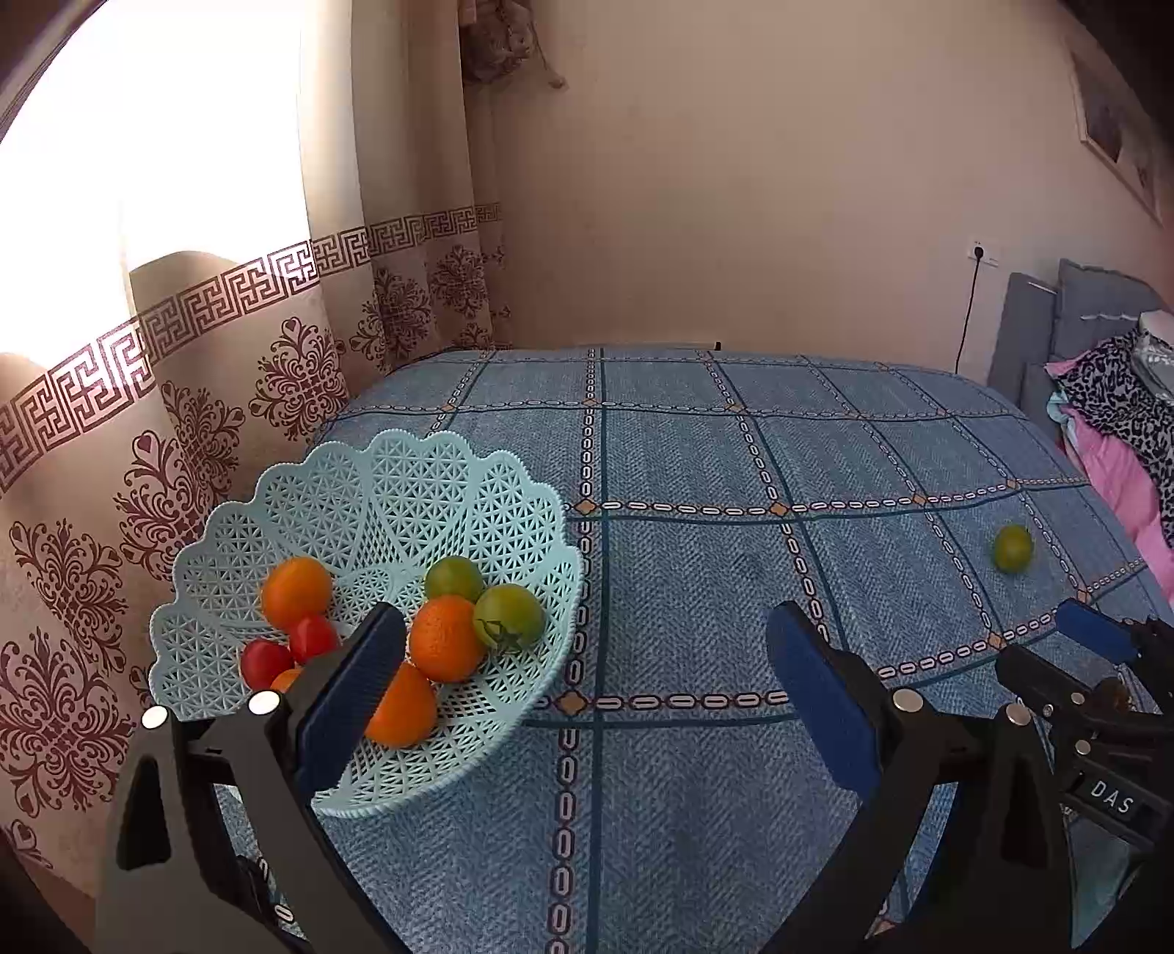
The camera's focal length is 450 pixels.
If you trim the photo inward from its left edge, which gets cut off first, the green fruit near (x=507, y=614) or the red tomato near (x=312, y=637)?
the red tomato
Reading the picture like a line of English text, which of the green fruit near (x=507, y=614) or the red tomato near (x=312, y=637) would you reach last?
the green fruit
